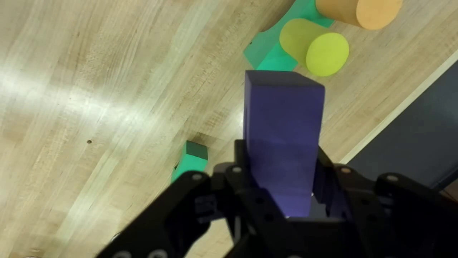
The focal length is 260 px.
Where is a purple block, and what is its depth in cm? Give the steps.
Position in the image: (283, 95)
Edge pixels: (246, 142), (317, 145)
Size in the image = √((317 − 246)² + (145 − 142)²) = 71 px
Actual size ≈ 3.8 cm
Depth = focal length × actual size / size in the image = 260 × 3.8 / 71 = 13.9 cm
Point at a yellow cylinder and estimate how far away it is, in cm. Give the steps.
Position in the image: (315, 46)
Edge pixels: (303, 66), (323, 26)
Size in the image = √((323 − 303)² + (66 − 26)²) = 45 px
Actual size ≈ 3.8 cm
Depth = focal length × actual size / size in the image = 260 × 3.8 / 45 = 22.0 cm
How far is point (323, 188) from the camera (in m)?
0.137
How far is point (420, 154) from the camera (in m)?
1.961
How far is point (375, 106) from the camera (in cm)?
45.2
